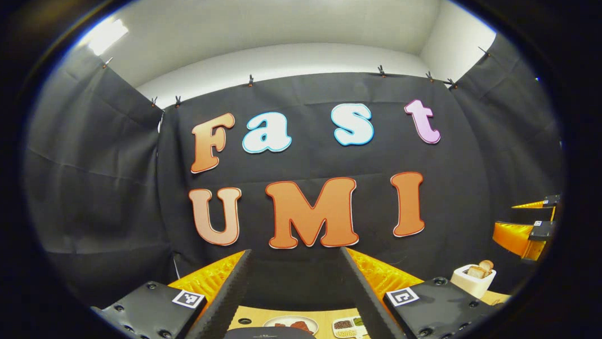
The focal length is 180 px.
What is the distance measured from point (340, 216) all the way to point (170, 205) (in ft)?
2.86

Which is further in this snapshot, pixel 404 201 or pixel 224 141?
pixel 224 141

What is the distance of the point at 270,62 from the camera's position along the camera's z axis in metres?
1.28

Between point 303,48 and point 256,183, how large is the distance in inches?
60.61

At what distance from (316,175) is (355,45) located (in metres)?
1.77

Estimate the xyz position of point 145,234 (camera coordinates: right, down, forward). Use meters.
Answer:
(-0.766, 0.360, 0.582)

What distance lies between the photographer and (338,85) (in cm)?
85.0

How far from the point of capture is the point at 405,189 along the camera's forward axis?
0.64m

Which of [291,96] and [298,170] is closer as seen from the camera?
[298,170]

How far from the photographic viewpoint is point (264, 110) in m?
0.84

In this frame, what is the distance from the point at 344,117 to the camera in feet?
2.51

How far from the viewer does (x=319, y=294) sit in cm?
58.6

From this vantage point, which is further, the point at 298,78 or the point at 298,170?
the point at 298,78

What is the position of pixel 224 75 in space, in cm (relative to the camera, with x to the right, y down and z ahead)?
(-62.0, -90.0, 122.7)

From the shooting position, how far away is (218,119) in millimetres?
859

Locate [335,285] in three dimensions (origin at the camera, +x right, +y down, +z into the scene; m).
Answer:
(0.153, 0.538, 0.589)

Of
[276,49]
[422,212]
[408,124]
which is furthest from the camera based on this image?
[276,49]

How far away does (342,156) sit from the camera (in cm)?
70.6

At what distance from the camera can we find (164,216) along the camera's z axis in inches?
29.89

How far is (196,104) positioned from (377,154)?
1.07 meters

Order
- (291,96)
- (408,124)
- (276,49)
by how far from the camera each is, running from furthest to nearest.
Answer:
1. (276,49)
2. (291,96)
3. (408,124)

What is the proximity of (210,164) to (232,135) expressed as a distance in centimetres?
19.5

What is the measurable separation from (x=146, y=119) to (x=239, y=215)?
2.910 ft
